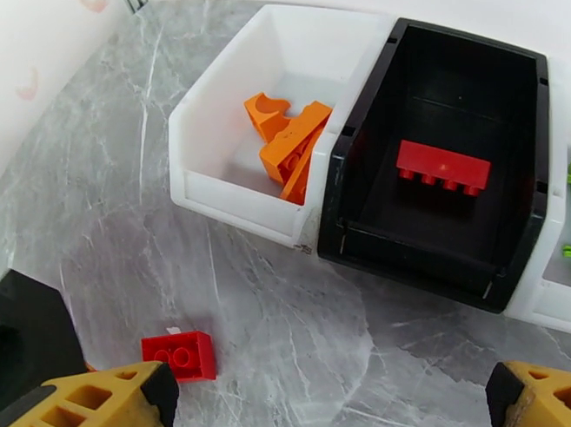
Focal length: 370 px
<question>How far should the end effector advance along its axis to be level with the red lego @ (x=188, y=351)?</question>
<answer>8.6cm</answer>
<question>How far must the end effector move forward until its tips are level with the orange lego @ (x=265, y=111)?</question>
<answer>23.6cm</answer>
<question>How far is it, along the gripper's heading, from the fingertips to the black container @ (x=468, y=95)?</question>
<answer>23.1cm</answer>
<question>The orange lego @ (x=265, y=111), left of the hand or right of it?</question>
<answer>left</answer>
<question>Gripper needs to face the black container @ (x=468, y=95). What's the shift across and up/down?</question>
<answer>right by 11.4cm, up by 4.1cm</answer>
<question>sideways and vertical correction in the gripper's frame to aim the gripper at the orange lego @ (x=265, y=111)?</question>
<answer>left by 5.4cm, up by 2.2cm</answer>
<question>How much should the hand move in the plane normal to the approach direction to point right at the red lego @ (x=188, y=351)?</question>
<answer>left by 9.3cm, down by 9.4cm</answer>
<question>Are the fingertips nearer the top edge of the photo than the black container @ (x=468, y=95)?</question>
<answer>no</answer>
